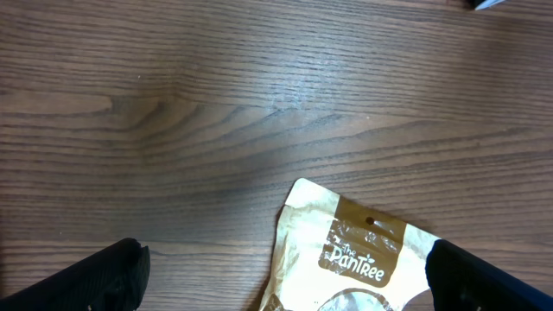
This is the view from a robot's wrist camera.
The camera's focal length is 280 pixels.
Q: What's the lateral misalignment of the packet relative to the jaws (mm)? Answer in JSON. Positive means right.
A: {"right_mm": 64}
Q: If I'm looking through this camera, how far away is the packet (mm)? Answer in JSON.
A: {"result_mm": 243}
